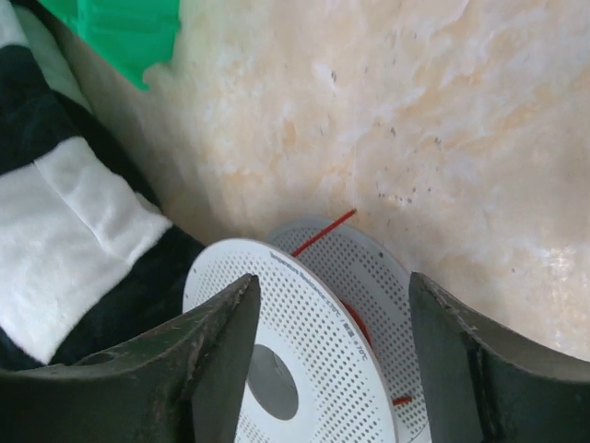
Is my end effector aligned on the perforated flange near (319, 365) inside 5 cm? Format: JSON

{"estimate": false}

The green compartment bin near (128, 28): nearer than 10 cm to the end effector's fingertips? Format: JSON

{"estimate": false}

